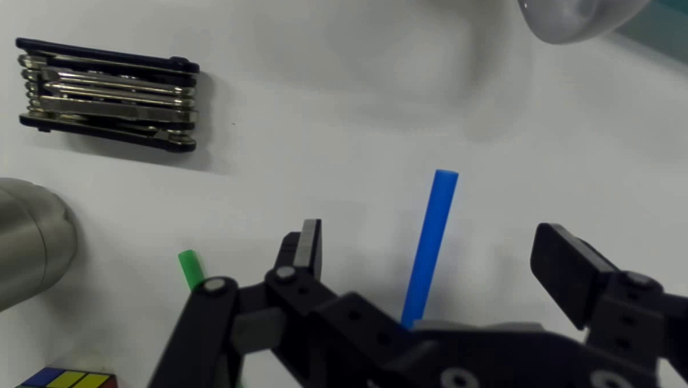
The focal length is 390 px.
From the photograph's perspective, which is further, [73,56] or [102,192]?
[102,192]

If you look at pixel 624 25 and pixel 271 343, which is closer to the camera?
pixel 271 343

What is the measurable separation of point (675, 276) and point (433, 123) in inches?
5.38

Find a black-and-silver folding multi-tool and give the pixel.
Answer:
(109, 95)

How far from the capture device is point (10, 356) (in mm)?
263

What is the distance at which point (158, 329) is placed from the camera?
0.791 feet

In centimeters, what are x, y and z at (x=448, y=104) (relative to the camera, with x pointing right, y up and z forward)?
(5.0, 4.3, 18.9)

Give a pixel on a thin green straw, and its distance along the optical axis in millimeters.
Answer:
(192, 269), 224 millimeters

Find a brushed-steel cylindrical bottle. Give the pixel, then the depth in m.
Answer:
[20,241], 0.197 m

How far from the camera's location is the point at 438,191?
141 mm

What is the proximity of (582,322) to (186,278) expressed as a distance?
0.19m

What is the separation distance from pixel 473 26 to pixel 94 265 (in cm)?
25.0

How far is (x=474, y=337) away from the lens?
0.285 ft

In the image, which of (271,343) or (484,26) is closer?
(271,343)

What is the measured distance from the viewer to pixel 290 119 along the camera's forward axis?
20.2cm

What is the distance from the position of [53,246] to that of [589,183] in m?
0.28

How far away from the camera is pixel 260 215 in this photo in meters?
0.21

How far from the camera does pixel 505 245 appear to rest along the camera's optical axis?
0.20 m

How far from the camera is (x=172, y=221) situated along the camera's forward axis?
8.83 inches

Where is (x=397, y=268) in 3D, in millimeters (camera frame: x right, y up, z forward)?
(29, -40, 210)
